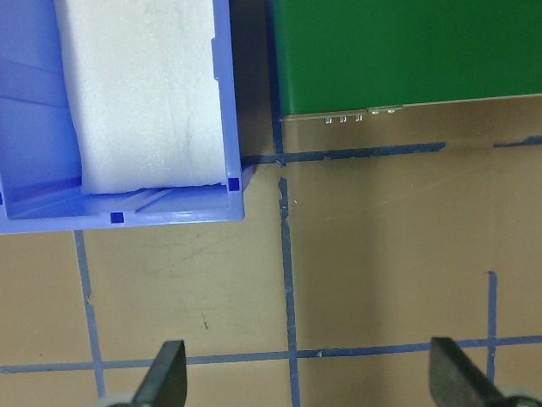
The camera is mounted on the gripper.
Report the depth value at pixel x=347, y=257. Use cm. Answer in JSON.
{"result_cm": 46.7}
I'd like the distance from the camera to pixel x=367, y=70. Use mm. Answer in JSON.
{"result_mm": 360}
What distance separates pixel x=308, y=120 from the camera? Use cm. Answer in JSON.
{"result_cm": 44.1}
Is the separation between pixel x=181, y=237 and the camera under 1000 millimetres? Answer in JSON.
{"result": true}
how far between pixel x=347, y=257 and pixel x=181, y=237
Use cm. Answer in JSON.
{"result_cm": 19.6}
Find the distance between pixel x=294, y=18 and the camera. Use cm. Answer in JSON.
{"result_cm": 35.5}
